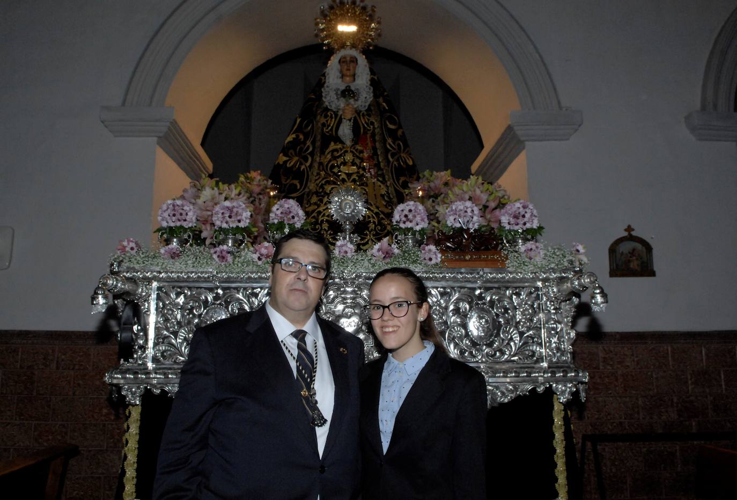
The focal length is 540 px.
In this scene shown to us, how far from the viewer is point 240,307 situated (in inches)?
130

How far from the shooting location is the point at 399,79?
11680mm

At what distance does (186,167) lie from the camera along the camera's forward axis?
237 inches

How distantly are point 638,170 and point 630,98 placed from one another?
759 millimetres

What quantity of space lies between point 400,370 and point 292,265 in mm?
687

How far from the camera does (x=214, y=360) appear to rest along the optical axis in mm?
2322

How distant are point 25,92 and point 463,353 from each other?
4.92 m

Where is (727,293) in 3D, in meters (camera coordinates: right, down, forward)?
(3.37, 0.41, 5.11)

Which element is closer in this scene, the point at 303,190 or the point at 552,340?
the point at 552,340

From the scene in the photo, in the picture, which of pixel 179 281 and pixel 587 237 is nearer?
pixel 179 281

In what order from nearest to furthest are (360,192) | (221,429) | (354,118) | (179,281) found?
(221,429) < (179,281) < (360,192) < (354,118)

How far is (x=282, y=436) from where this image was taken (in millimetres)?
2242

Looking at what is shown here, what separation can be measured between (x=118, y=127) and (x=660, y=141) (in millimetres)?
5287

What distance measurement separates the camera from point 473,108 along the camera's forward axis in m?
6.89

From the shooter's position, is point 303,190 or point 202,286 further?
point 303,190

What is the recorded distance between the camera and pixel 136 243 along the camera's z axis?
11.5ft

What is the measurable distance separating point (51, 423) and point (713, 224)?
6.32 metres

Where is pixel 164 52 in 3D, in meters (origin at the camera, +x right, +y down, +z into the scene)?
(-2.04, -1.98, 5.44)

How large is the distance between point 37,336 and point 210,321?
8.32 ft

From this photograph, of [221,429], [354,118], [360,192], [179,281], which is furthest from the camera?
[354,118]

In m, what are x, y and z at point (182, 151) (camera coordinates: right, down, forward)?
(-1.96, -1.04, 5.73)

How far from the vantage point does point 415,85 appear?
11.7 meters

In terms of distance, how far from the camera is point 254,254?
336 cm
